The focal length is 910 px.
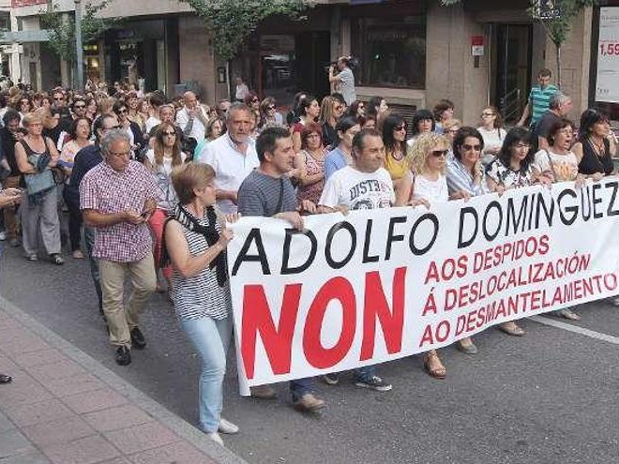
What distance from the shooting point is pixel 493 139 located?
10865 millimetres

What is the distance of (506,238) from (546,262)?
0.60m

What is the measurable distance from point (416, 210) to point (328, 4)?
64.5 ft

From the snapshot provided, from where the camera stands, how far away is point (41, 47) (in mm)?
43201

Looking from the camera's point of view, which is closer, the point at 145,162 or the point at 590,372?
the point at 590,372

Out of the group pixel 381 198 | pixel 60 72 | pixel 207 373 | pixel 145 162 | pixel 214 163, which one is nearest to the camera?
pixel 207 373

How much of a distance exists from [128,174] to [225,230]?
1.75 meters

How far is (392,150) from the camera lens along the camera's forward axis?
24.4 feet

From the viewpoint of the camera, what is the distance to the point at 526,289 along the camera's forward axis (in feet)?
23.2

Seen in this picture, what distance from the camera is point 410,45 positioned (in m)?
23.0

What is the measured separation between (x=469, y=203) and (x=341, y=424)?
6.47ft

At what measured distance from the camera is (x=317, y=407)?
5.52 metres

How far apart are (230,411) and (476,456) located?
1.57 m

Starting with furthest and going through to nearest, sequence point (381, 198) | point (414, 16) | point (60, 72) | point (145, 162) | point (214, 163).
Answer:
point (60, 72), point (414, 16), point (145, 162), point (214, 163), point (381, 198)

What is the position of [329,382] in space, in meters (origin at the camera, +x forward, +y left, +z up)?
(6.07, -0.13, -1.01)

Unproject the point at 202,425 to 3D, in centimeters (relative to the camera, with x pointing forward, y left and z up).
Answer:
(513, 60, -109)

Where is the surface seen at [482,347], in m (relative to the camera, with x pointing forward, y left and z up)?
(6.76, -1.28, -0.86)

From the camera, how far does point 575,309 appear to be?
7720 millimetres

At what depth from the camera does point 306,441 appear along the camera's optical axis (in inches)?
204

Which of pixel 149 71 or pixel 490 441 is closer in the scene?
pixel 490 441

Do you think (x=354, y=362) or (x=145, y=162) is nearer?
(x=354, y=362)

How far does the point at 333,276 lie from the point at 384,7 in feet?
60.7

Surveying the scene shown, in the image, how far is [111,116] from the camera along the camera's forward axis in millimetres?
9104
